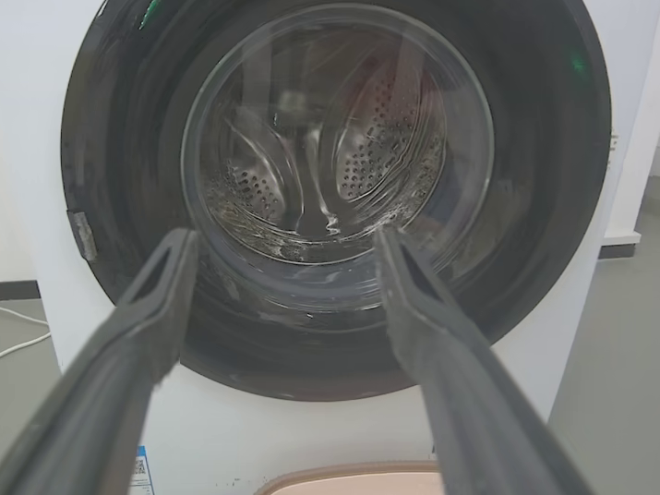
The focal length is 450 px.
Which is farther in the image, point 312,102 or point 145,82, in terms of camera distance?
point 312,102

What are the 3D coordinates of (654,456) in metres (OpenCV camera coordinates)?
(0.508, 0.328, 0.752)

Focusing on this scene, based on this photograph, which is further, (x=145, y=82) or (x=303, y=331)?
(x=303, y=331)

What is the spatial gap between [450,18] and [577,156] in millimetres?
176

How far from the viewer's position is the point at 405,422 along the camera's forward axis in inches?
23.93

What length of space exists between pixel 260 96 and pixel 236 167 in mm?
78

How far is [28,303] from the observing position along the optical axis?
105.6 cm

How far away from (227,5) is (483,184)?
0.302 metres

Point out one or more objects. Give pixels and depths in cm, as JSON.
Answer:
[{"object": "door", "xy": [335, 142], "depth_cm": 47.5}]

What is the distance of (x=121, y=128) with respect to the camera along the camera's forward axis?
365 mm

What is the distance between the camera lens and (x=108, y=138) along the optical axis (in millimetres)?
362

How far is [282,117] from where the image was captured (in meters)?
0.446

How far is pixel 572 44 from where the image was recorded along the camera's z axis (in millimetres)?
378

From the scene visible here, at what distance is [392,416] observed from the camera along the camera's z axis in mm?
597

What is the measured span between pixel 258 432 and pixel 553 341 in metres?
0.383

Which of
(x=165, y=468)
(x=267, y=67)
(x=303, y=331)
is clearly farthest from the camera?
(x=165, y=468)

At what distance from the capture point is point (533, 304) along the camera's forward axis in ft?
1.628

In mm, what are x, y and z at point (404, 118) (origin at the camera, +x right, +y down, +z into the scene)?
(77, -134, 470)
